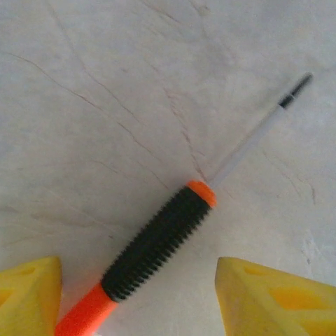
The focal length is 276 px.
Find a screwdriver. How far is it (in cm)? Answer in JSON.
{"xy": [159, 242], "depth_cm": 8.6}
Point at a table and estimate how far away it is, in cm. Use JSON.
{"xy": [22, 104], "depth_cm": 8.2}
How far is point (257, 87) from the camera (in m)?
0.09
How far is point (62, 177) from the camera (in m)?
0.09
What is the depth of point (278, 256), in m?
0.10
